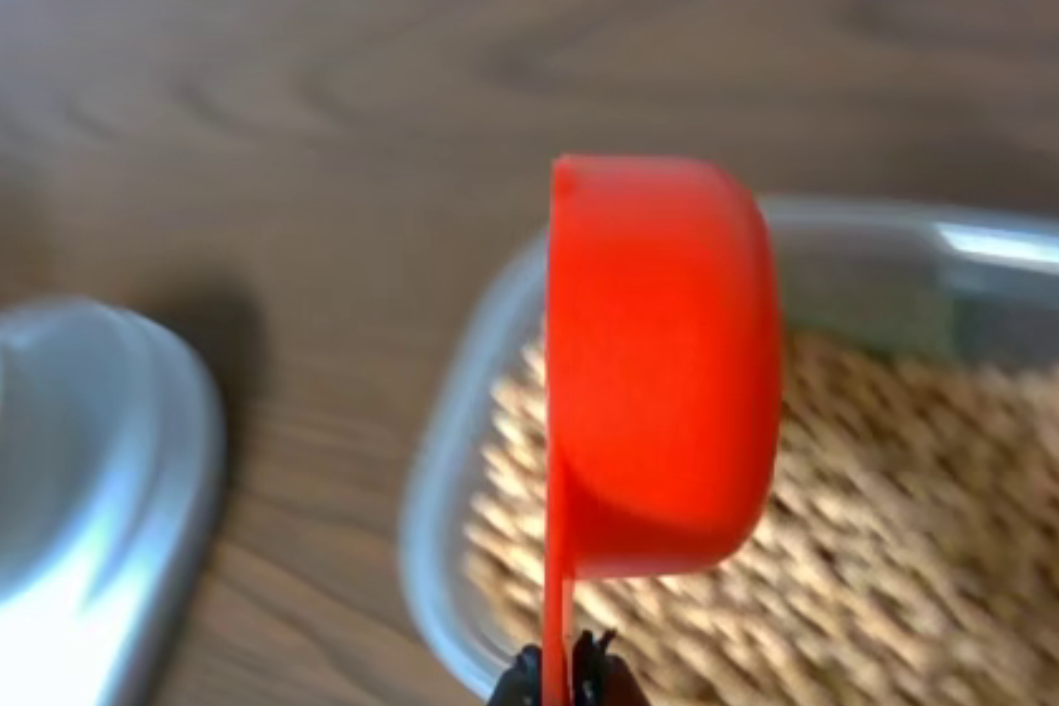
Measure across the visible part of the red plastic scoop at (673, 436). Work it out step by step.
Physical size ≈ 2.9 cm
Opposite edges: (548, 435), (775, 438)
Apparent size = √((775 − 548)² + (438 − 435)²) = 227 px
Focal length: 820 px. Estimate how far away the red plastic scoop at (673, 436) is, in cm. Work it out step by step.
Depth = focal length × physical size / apparent size = 820 × 2.9 / 227 = 10.5 cm
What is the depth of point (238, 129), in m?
0.389
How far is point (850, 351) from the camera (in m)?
0.186
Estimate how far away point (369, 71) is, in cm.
36.3
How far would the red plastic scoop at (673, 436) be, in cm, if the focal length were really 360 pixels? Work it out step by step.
Depth = focal length × physical size / apparent size = 360 × 2.9 / 227 = 4.6 cm
